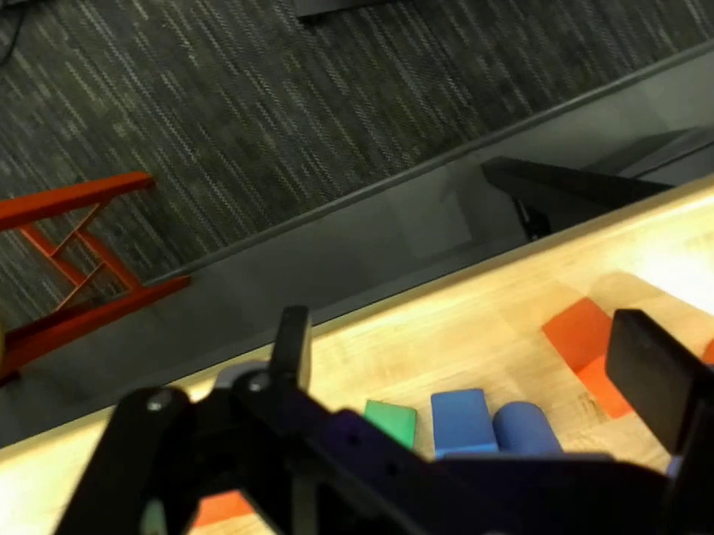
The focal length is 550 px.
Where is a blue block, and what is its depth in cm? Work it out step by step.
Pixel: (465, 435)
Endpoints: (434, 426), (490, 419)
Span in the image = sqrt((490 - 434)**2 + (426 - 419)**2) = 56 px
Physical span ~ 3.5 cm
Depth = focal length * physical span / span in the image = 550 * 3.5 / 56 = 34.4 cm
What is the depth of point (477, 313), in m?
0.381
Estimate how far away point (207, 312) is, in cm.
154.6
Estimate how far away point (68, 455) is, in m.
0.436
